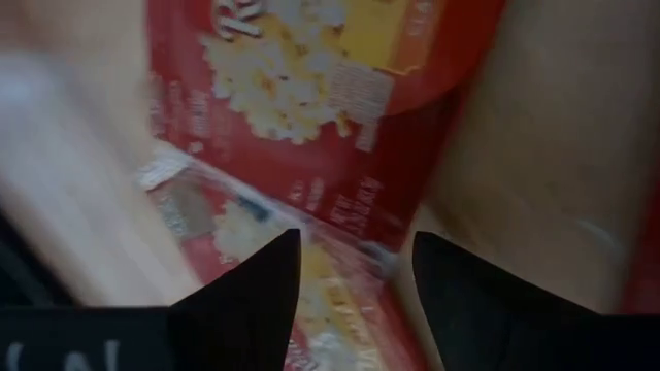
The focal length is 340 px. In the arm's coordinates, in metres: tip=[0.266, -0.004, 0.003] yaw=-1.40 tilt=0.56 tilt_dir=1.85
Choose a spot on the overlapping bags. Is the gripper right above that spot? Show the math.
Overlapping bags: at (308, 176)
Going straight down, the gripper lands at: (362, 246)
Gap right in the picture: about -0.014 m
Gap up in the picture: about 0.025 m
Picture right, in the arm's axes = (cos(yaw), sin(yaw)) = (cos(-1.40), sin(-1.40)) = (0.170, -0.985)
Picture up, in the arm's axes = (-sin(yaw), cos(yaw)) = (0.985, 0.170)
Move = gap right * picture right + gap up * picture up = -0.014 * (0.170, -0.985) + 0.025 * (0.985, 0.170) = (0.022, 0.018) m
New position = tip + move = (0.266, -0.004) + (0.022, 0.018) = (0.288, 0.014) m
Length of the move = sqrt(0.022^2 + 0.018^2) = 0.028 m
Lined up (within 0.02 m)? 0.028 >= 0.02, so no
